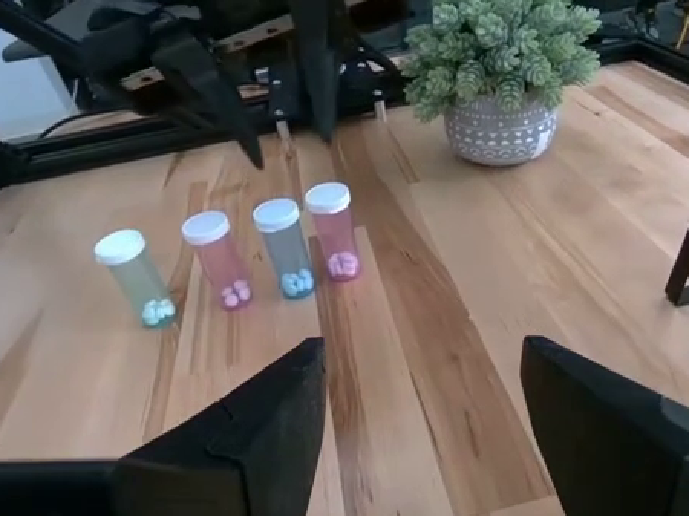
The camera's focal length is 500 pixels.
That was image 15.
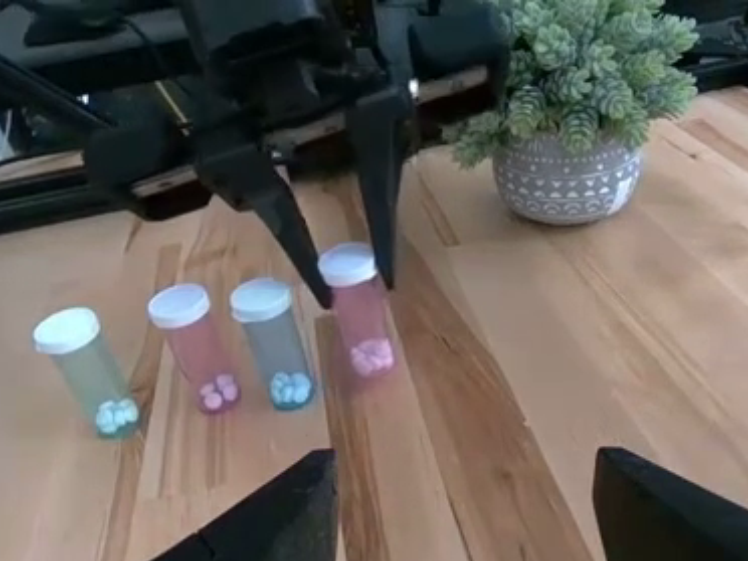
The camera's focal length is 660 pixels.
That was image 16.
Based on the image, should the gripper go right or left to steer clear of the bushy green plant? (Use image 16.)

left

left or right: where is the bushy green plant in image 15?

right

